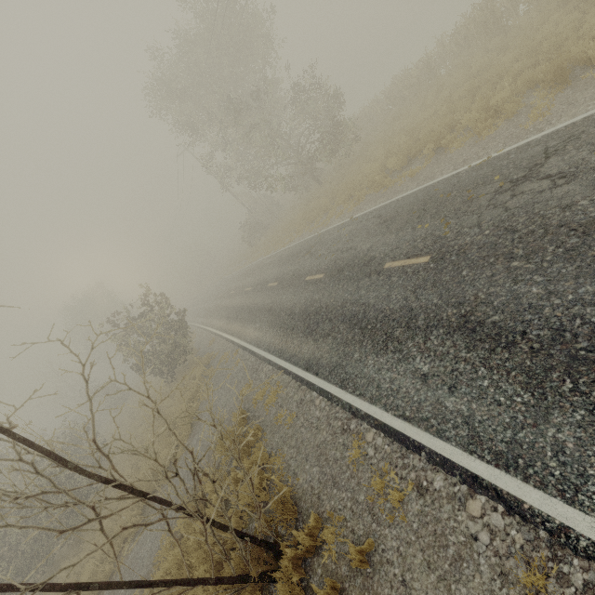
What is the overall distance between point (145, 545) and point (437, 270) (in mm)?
12360

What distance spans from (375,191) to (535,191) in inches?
336

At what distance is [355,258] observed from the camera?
1008 centimetres

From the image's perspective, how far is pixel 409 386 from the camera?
5.14m

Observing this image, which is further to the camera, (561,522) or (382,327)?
(382,327)

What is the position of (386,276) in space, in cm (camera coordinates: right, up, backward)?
(234, 55, -783)

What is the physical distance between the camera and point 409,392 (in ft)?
16.6

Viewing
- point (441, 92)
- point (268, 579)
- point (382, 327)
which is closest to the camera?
point (268, 579)

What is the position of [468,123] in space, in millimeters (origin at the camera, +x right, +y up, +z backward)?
(5515, 5635, -9617)

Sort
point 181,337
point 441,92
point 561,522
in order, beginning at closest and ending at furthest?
point 561,522
point 441,92
point 181,337

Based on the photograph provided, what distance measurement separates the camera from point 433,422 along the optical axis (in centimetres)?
442

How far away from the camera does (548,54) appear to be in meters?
8.77

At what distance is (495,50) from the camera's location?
12734 mm

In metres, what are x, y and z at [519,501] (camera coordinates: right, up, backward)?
(2.37, -2.18, -3.18)

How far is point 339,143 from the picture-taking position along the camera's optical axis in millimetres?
20109

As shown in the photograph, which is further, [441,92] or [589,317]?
[441,92]

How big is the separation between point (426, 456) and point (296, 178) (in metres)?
26.6

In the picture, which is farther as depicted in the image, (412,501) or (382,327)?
(382,327)

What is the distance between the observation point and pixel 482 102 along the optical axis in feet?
31.4

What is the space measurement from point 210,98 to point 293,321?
16.4 m

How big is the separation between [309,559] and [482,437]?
11.2 ft

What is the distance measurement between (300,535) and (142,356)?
379 centimetres

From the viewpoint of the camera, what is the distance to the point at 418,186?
10438mm
